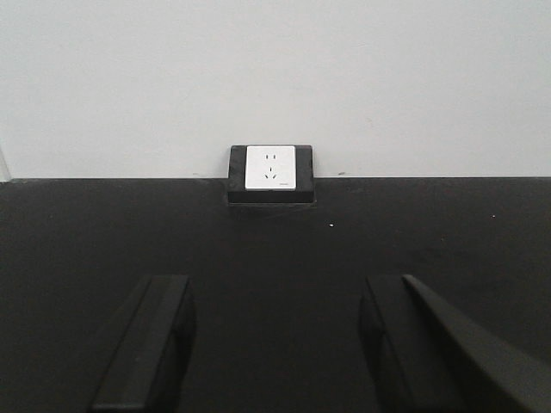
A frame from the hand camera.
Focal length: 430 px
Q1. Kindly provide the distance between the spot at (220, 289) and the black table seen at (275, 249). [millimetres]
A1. 106

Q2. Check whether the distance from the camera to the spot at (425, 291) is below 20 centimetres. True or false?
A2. true

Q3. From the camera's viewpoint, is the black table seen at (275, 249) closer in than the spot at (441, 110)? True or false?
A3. true

